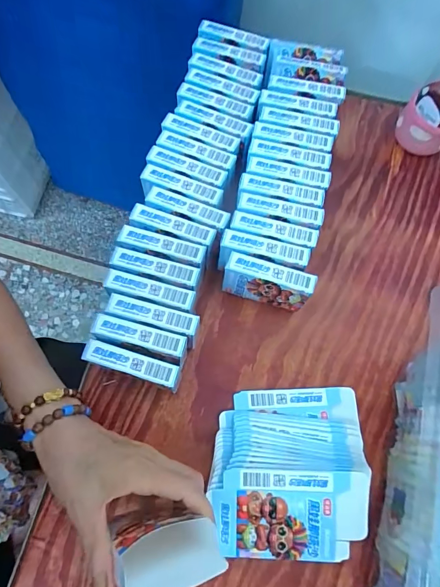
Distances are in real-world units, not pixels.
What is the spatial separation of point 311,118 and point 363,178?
11.0 cm

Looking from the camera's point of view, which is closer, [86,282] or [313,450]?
[313,450]

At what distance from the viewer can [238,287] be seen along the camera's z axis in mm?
401

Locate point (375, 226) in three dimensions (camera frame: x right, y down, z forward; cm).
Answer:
(19.5, -8.3, 47.4)

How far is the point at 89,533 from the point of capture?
0.781 feet

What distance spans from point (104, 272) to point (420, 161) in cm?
86.5

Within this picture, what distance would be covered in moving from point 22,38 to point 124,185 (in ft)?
1.822

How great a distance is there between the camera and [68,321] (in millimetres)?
1037

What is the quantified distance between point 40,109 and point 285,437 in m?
0.970

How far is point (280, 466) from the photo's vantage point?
0.338 metres

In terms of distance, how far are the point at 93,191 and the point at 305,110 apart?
3.267 feet

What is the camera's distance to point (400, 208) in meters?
0.482

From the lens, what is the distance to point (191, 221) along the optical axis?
386 mm

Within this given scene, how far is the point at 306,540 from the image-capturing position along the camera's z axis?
329 millimetres

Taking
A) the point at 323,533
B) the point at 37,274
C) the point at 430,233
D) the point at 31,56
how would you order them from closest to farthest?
the point at 323,533, the point at 430,233, the point at 31,56, the point at 37,274

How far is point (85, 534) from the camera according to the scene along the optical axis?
0.238 metres

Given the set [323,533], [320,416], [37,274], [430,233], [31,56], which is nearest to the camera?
[323,533]

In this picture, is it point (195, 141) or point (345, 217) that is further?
point (345, 217)

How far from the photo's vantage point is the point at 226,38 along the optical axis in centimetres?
46.8

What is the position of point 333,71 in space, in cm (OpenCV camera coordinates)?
(13.7, -27.1, 46.6)

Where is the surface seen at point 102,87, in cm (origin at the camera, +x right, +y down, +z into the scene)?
(-27.2, -47.0, 83.4)

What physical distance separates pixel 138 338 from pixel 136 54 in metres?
0.627

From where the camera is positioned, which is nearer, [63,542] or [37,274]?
[63,542]
